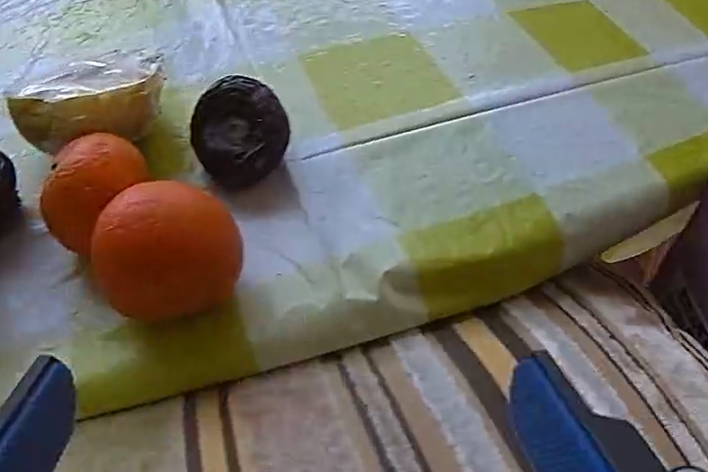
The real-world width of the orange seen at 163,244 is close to 4.3 centimeters.
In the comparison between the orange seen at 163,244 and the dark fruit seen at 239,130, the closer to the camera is the orange.
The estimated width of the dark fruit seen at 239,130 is 3.6 centimeters.
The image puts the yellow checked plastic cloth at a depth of 28.9 centimeters.
